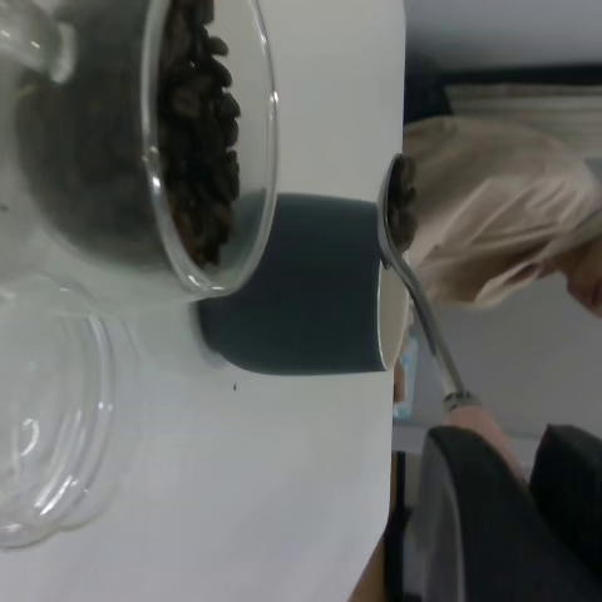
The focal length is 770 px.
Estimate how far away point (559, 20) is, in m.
1.11
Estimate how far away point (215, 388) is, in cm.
39.9
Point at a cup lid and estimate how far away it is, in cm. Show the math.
Location: (19, 420)
Opposite edges: (31, 274), (31, 544)
Apparent size = 544 - 274 = 270 px
Physical size ≈ 9.4 cm
Depth = focal length · physical size / apparent size = 770 · 9.4 / 270 = 26.8 cm
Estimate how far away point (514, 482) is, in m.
0.10
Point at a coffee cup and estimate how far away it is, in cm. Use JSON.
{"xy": [307, 289], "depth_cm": 34.0}
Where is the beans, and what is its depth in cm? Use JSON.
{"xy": [195, 124], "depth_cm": 20.4}
